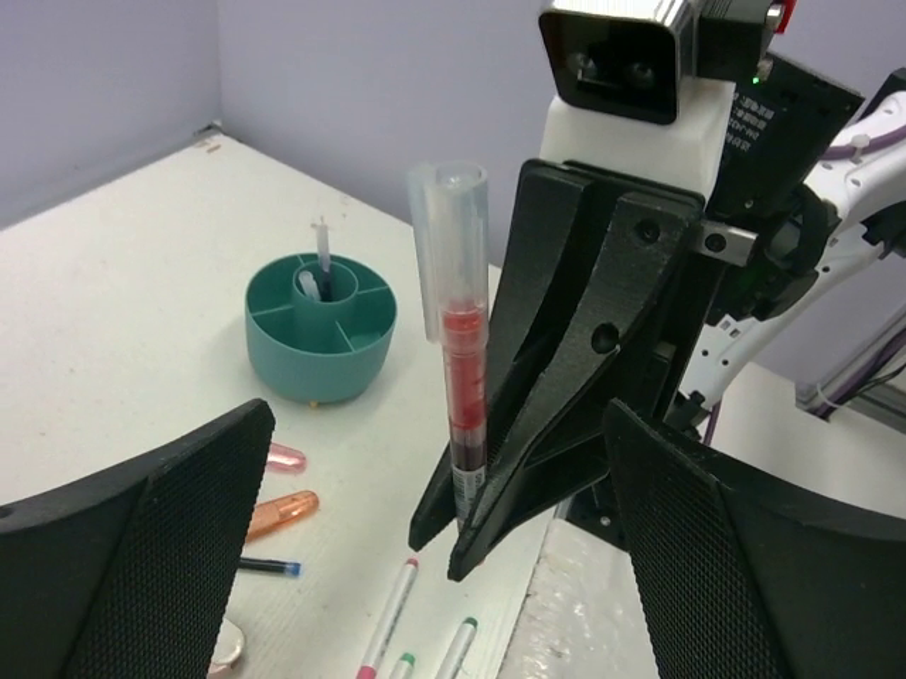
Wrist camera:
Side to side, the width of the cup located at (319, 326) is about 16.0 cm.
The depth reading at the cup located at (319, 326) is 53.1 cm.
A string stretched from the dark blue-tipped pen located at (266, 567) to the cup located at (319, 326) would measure 21.8 cm.
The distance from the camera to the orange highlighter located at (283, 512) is 47.8 cm.
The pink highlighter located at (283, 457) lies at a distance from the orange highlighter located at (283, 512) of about 5.6 cm.
